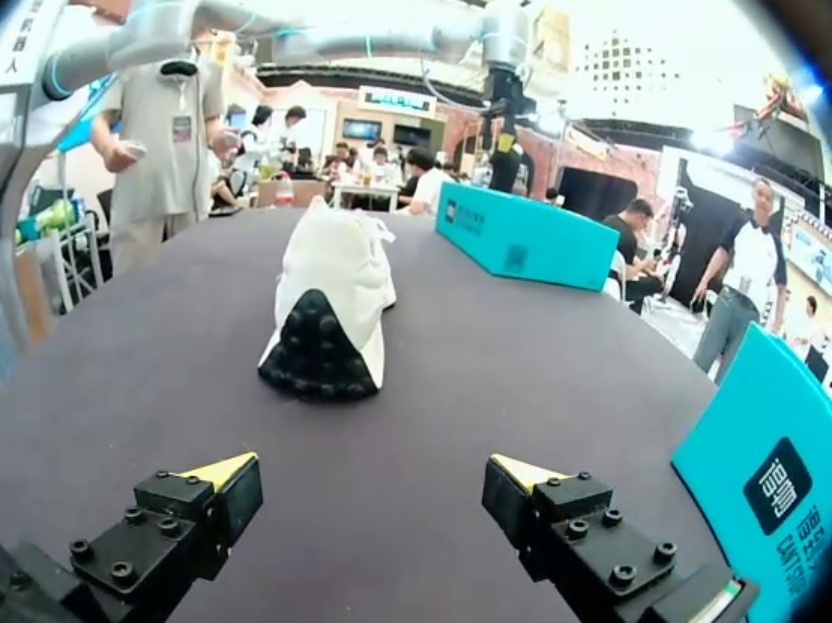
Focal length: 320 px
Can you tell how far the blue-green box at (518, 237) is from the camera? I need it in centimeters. Around 48 cm.
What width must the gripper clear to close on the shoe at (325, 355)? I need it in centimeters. Around 7 cm.
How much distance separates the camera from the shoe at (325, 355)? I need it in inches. Around 8 in.
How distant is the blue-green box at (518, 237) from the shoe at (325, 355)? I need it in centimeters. Around 44 cm.
